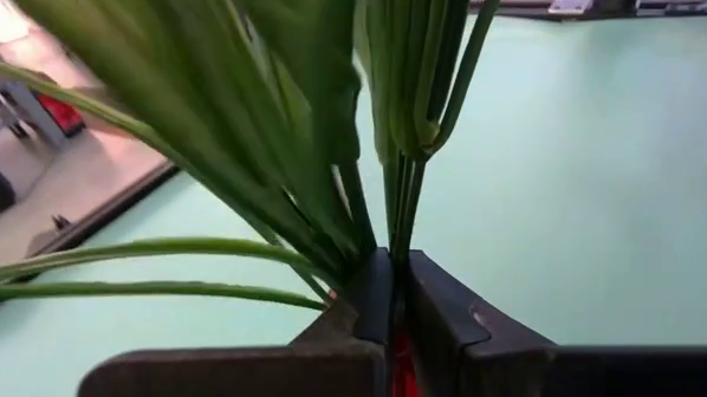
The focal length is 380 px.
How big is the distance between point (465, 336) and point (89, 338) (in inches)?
13.37

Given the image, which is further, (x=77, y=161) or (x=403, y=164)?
(x=77, y=161)

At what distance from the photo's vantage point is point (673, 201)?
303 mm

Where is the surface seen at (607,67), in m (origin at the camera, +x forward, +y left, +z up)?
(0.481, -0.326, 0.168)

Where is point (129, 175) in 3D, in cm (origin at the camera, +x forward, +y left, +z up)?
(47.9, 27.7, 2.8)

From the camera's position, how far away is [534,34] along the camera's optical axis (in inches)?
23.22

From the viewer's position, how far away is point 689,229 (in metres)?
0.28

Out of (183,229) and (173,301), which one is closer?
(173,301)

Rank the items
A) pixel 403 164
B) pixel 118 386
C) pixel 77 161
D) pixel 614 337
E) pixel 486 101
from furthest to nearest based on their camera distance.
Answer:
pixel 77 161 → pixel 486 101 → pixel 614 337 → pixel 403 164 → pixel 118 386

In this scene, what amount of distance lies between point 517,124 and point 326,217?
382mm

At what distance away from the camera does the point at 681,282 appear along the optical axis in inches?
9.82

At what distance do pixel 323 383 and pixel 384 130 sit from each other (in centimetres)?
7.0

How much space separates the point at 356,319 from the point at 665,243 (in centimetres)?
31.1

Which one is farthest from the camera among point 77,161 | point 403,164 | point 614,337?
point 77,161

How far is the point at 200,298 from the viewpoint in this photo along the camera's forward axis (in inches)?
12.31

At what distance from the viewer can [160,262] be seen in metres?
0.35

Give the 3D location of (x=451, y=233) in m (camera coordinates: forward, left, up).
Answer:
(0.320, -0.082, -0.029)

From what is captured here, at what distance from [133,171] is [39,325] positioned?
217 millimetres

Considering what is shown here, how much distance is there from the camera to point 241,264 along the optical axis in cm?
33.5

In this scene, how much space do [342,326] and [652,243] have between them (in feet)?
1.02

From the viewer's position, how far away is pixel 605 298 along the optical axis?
0.824 feet

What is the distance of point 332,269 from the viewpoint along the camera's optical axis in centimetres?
11.1

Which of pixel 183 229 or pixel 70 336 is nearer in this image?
pixel 70 336
